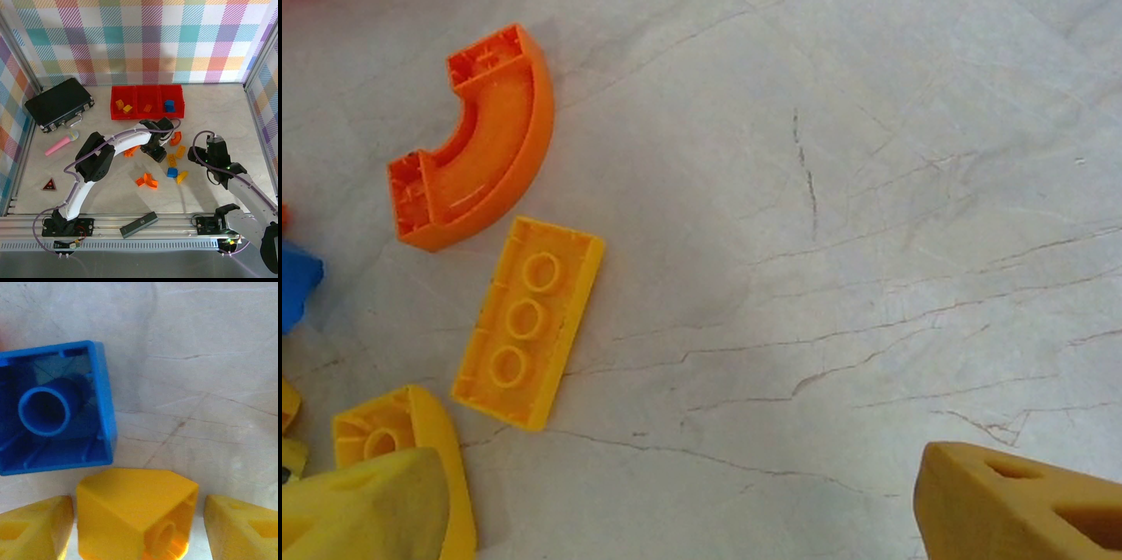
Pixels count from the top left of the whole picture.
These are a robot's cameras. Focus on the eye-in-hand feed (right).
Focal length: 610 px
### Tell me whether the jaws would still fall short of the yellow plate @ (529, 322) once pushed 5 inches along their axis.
no

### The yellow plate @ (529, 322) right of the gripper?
no

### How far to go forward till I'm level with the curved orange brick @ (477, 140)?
around 14.8 centimeters

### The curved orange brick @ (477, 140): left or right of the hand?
left

